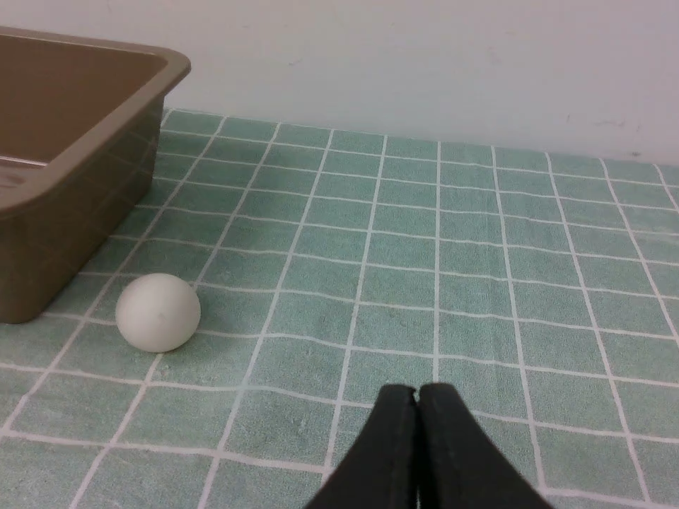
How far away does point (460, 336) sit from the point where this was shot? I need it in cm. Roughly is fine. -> 36 centimetres
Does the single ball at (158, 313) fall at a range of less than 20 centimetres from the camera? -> No
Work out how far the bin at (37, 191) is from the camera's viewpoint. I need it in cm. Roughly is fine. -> 30 centimetres
